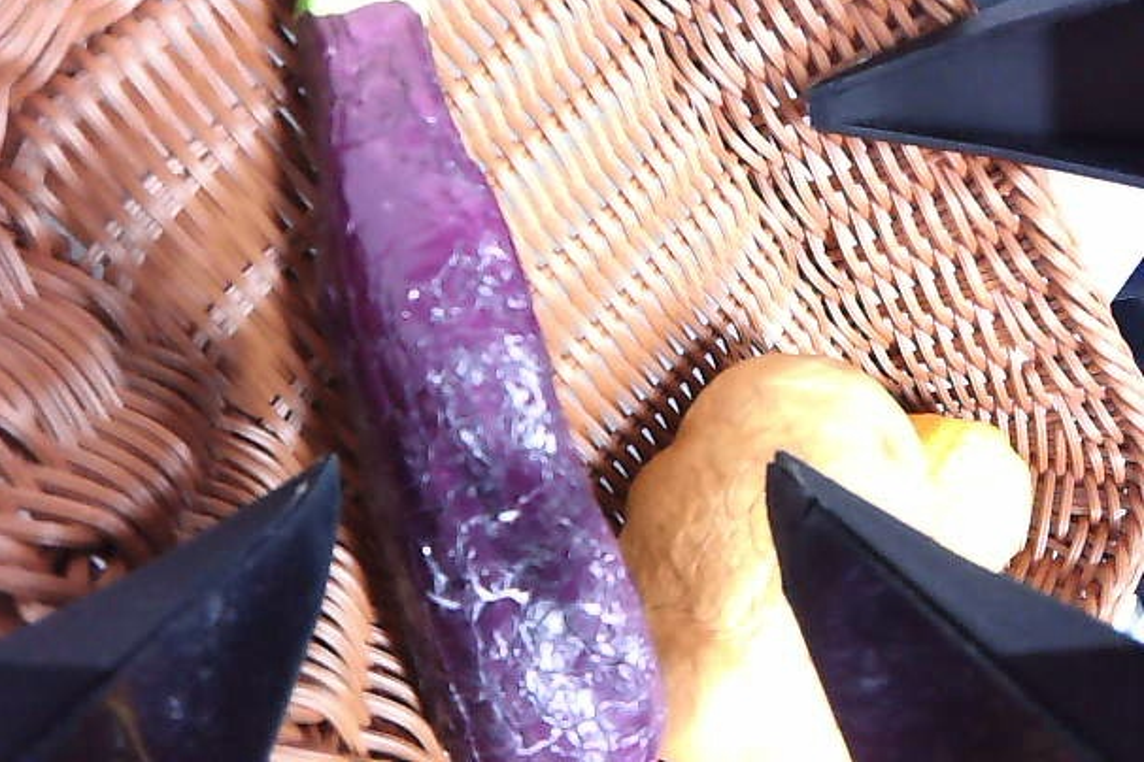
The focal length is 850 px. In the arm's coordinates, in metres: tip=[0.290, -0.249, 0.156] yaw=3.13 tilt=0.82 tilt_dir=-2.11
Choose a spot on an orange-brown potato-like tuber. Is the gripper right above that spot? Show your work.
Orange-brown potato-like tuber: pixel (710, 513)
Where the gripper would land: (553, 483)
Offset right in the picture ≈ 0.031 m
Offset up in the picture ≈ -0.003 m
Picture right, in the arm's axes = (cos(yaw), sin(yaw)) = (cos(3.13), sin(3.13)) = (-1.000, 0.012)
Picture up, in the arm's axes = (-sin(yaw), cos(yaw)) = (-0.012, -1.000)
Move = offset right · picture right + offset up · picture up = 0.031 · (-1.000, 0.012) + (-0.003) · (-0.012, -1.000) = (-0.031, 0.003) m
Goal = tip + move = (0.290, -0.249) + (-0.031, 0.003) = (0.259, -0.246) m
Length of the move = √((-0.031)² + 0.003²) = 0.031 m
Lined up (within 0.02 m)? 0.031 ≥ 0.02, so no
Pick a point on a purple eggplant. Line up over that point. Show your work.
Purple eggplant: pixel (446, 404)
Where the gripper would land: (553, 483)
Offset right in the picture ≈ -0.023 m
Offset up in the picture ≈ 0.008 m
Picture right, in the arm's axes = (cos(yaw), sin(yaw)) = (cos(3.13), sin(3.13)) = (-1.000, 0.012)
Picture up, in the arm's axes = (-sin(yaw), cos(yaw)) = (-0.012, -1.000)
Move = offset right · picture right + offset up · picture up = -0.023 · (-1.000, 0.012) + 0.008 · (-0.012, -1.000) = (0.023, -0.008) m
Goal = tip + move = (0.290, -0.249) + (0.023, -0.008) = (0.313, -0.257) m
Length of the move = √(0.023² + (-0.008)²) = 0.024 m
Lined up to begin with (within 0.02 m)? 0.024 ≥ 0.02, so no
